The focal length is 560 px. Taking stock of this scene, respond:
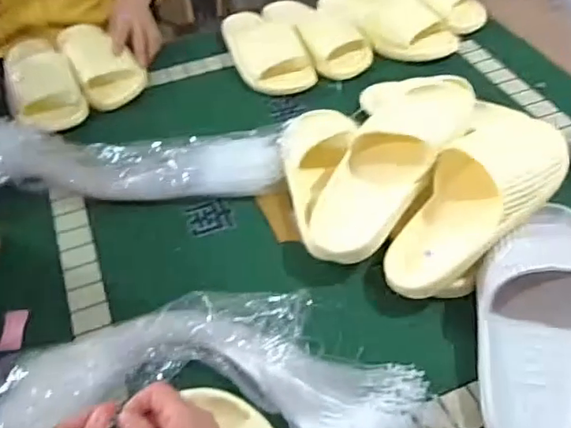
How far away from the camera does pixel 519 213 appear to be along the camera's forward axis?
55.7 centimetres

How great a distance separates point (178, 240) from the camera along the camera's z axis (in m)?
0.659

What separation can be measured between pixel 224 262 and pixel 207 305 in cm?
11.4

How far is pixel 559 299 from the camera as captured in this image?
51.1 centimetres

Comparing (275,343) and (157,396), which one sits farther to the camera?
(275,343)

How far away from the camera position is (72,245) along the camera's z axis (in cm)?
67.4

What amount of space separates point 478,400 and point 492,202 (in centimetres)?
18.7

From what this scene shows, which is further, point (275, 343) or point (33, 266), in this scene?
point (33, 266)

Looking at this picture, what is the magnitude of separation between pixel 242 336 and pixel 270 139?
29.8 centimetres

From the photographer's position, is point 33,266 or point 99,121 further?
point 99,121

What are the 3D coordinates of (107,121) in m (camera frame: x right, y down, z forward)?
(-0.269, -0.139, 0.845)

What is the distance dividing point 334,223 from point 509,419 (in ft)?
0.822

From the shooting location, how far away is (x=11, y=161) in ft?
2.415

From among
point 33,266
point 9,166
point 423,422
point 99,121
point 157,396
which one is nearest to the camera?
point 157,396

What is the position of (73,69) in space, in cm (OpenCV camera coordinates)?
(-32.8, -22.3, 86.6)

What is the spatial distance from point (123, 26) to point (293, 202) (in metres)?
0.464

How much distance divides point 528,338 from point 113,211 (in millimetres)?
472

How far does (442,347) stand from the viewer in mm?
551

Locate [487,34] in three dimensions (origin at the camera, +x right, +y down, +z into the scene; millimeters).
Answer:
(337, -299, 934)

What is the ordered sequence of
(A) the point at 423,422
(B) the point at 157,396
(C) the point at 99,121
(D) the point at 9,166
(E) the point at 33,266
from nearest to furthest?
(B) the point at 157,396 < (A) the point at 423,422 < (E) the point at 33,266 < (D) the point at 9,166 < (C) the point at 99,121

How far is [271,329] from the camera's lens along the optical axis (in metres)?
0.513

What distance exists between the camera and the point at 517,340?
51.5 cm

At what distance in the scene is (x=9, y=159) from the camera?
2.407ft
